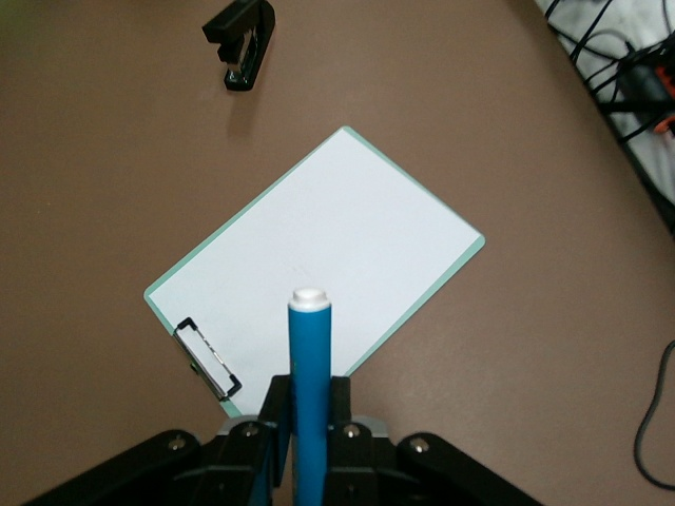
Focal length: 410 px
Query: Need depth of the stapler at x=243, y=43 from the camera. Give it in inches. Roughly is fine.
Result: around 21in
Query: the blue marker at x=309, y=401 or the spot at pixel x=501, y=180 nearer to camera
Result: the blue marker at x=309, y=401
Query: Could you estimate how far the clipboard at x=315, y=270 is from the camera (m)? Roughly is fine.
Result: around 0.43m
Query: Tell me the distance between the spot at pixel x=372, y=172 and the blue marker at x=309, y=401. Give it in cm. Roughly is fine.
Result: around 36cm
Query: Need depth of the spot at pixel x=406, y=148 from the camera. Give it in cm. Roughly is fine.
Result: around 48cm
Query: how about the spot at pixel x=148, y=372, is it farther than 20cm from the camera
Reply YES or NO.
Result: YES
